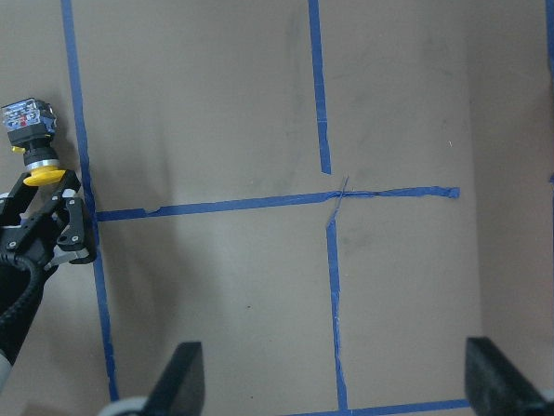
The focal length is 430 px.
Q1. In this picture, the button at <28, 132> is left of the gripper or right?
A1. Left.

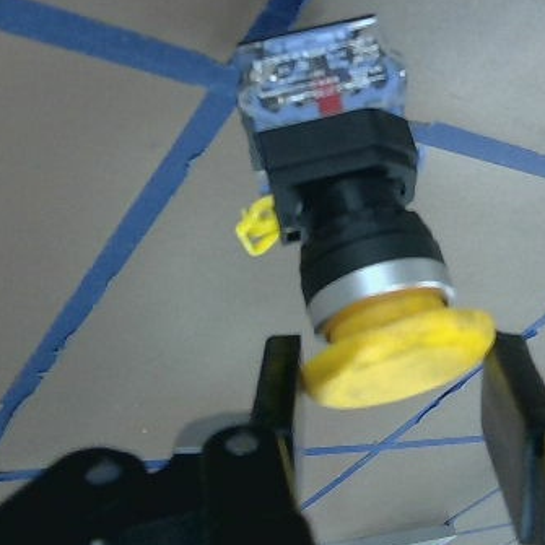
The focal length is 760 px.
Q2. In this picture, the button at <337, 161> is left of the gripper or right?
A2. Left.

